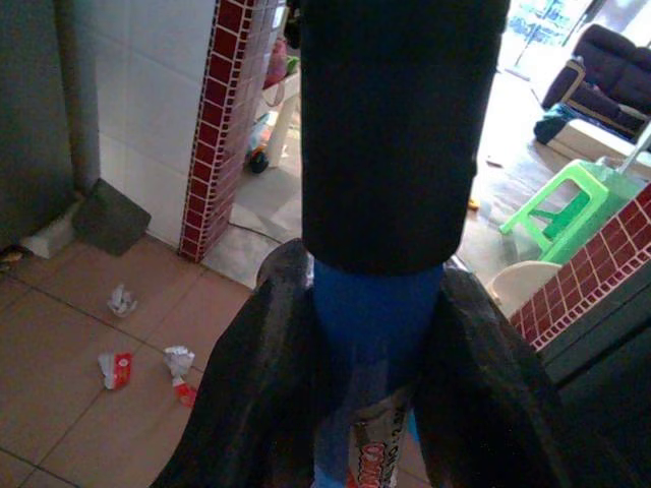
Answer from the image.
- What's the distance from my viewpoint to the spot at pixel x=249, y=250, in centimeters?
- Maybe 119 cm.
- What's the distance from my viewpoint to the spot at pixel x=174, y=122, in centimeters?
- Maybe 90 cm.
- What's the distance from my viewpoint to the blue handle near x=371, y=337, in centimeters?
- Maybe 7 cm.
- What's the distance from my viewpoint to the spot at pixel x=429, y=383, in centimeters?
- Maybe 7 cm.
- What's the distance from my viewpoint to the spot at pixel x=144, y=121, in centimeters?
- Maybe 92 cm.
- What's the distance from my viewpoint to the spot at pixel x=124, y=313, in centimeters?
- Maybe 92 cm.
